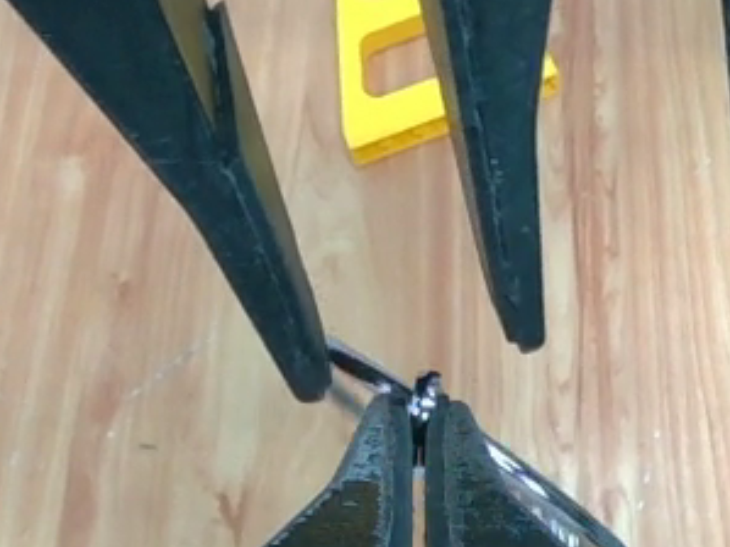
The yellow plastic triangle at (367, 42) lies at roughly 479 millimetres from the camera.
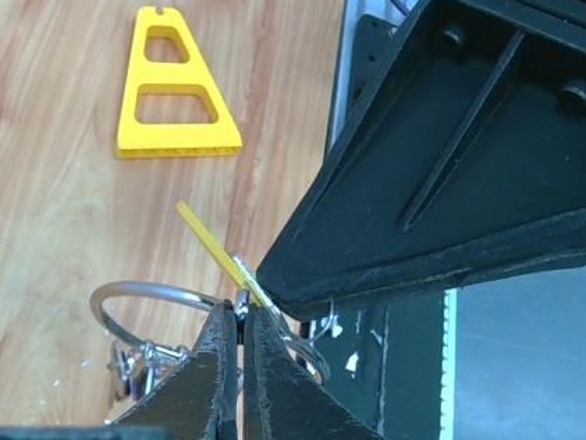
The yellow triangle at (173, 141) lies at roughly 449 millimetres from the camera.
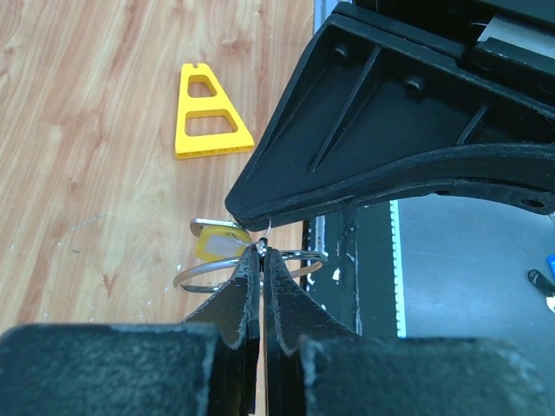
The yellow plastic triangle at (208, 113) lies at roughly 463 millimetres from the camera.
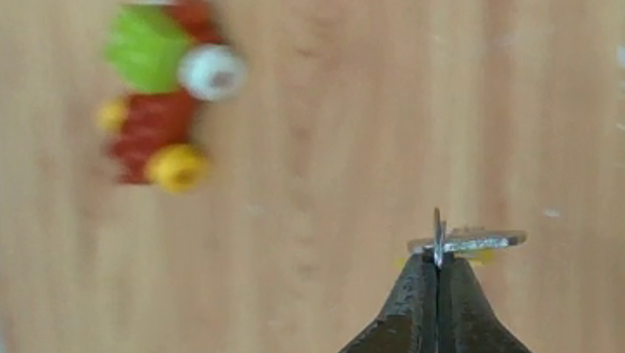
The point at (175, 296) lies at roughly 479 millimetres from the camera.
